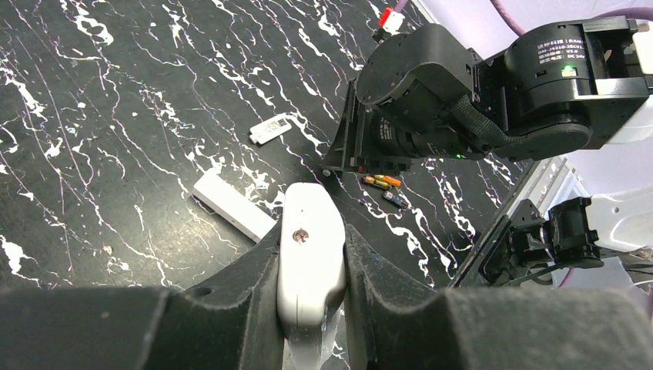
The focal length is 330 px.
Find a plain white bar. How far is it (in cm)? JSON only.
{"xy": [214, 192], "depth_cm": 34.2}
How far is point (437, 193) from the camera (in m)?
0.516
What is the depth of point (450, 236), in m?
0.499
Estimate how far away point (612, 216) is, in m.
0.396
